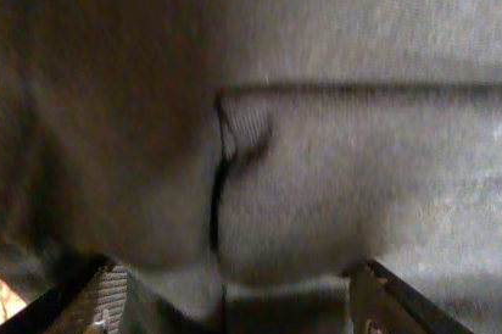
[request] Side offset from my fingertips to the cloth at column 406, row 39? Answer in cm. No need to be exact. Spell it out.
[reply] three centimetres to the right
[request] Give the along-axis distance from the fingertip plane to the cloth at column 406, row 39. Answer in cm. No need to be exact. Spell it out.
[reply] one centimetre
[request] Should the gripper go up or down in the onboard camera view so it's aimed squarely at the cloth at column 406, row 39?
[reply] up
